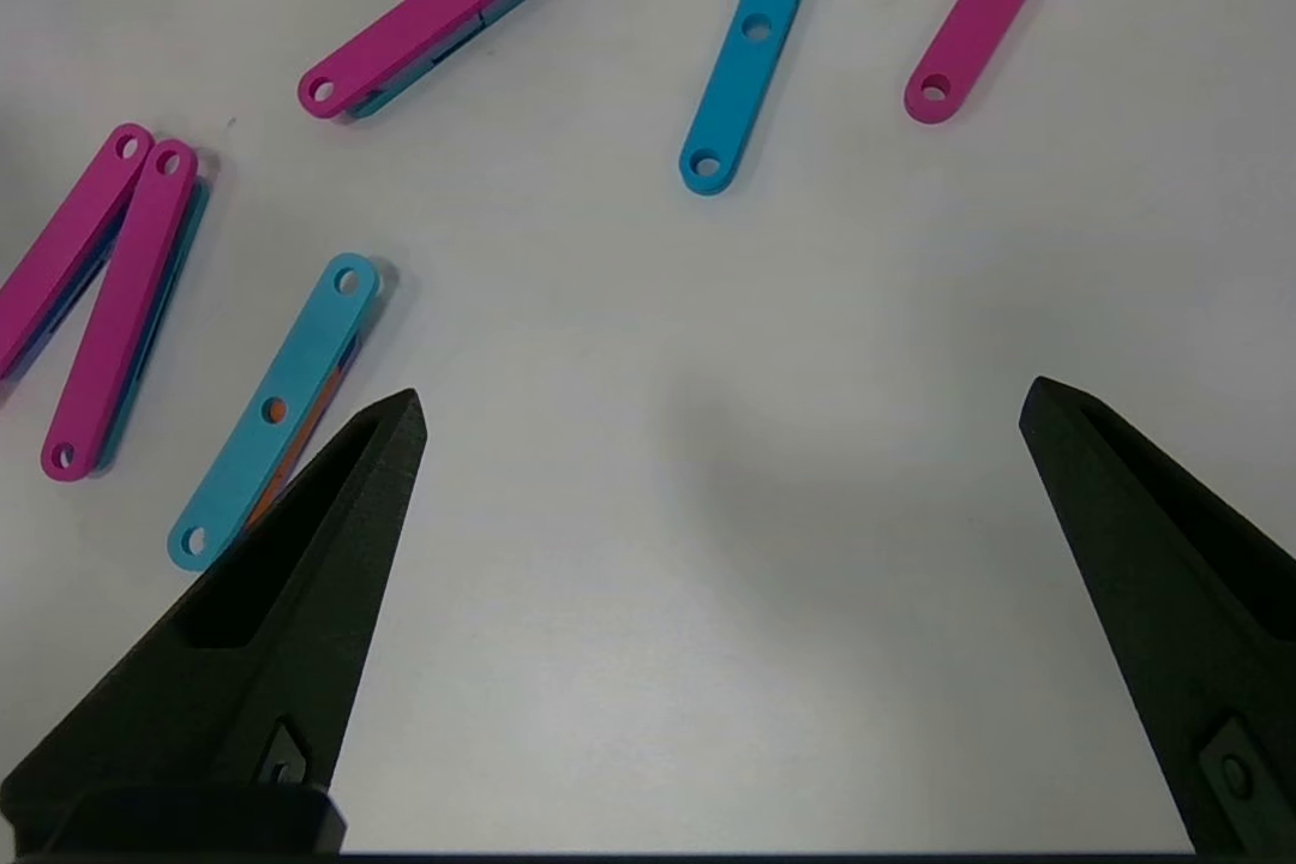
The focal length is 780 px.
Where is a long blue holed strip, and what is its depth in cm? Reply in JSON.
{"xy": [708, 151], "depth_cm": 25.4}
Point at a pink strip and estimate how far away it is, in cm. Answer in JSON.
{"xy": [30, 292], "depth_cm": 28.4}
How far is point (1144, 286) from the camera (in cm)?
23.1
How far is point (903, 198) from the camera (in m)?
0.247
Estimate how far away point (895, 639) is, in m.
0.226
